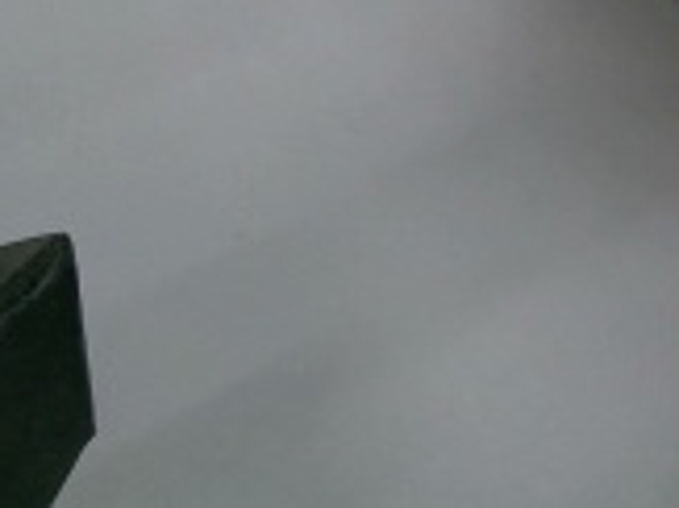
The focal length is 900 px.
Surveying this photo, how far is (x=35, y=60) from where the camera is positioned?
166 mm

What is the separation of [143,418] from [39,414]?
64mm

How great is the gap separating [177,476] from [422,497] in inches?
1.58

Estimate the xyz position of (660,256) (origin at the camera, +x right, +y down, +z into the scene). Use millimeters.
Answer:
(61, 0, 169)

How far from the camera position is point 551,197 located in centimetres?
17.0

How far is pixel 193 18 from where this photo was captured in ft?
0.567

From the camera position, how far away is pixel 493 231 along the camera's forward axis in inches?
6.56

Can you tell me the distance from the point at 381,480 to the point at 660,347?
0.057m

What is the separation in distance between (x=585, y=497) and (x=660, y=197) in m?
0.060

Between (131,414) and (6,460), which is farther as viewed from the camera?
(131,414)

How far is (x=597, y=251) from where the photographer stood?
0.550ft

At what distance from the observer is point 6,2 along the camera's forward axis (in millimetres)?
169

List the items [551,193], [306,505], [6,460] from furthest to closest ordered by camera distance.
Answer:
1. [551,193]
2. [306,505]
3. [6,460]

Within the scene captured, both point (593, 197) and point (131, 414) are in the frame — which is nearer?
point (131, 414)

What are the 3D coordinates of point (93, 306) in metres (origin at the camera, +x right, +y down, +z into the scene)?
(-0.041, 0.009, 0.154)

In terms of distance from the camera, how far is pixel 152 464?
148mm

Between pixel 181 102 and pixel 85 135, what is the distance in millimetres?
18

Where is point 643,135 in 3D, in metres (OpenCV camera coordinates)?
(0.061, -0.024, 0.177)

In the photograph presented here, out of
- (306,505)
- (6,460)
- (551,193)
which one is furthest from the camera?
(551,193)

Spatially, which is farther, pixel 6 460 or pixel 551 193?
pixel 551 193

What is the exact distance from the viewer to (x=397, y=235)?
164 millimetres

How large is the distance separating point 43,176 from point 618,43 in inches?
4.55

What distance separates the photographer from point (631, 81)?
0.180 meters
